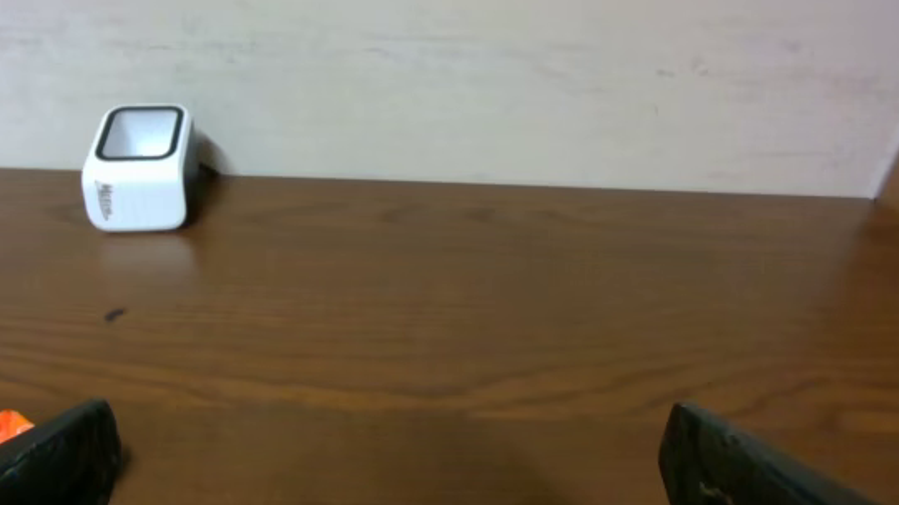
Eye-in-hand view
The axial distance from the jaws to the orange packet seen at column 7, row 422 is 13.5 cm.
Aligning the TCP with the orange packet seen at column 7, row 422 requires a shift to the left.
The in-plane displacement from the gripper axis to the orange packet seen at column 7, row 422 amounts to 19.0 cm left and 11.8 cm down.
